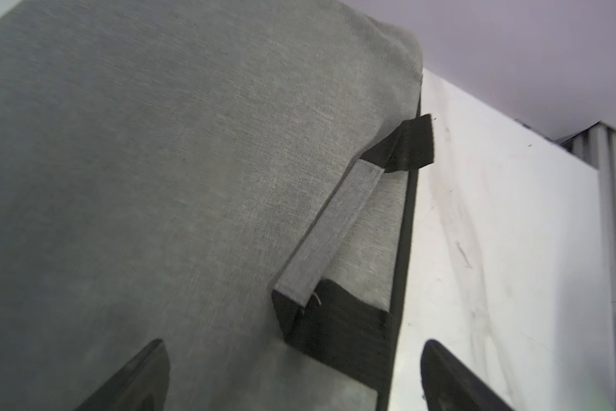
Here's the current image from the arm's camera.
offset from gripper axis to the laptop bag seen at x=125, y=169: 9.6 cm to the left and 3.4 cm up
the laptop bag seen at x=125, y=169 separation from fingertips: 12.9 cm
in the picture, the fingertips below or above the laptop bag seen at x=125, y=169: below
